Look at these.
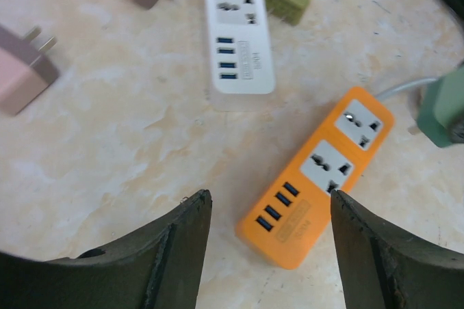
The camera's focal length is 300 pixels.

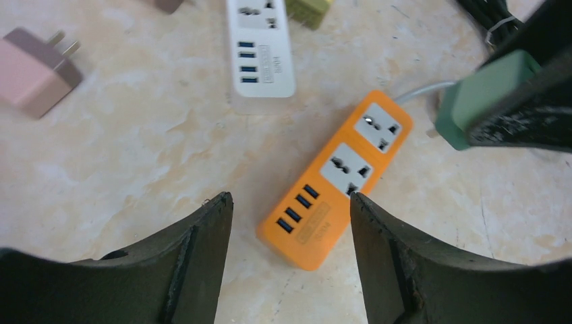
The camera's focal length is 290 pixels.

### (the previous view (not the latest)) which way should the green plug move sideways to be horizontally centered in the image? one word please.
Left

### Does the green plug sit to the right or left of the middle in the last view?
Right

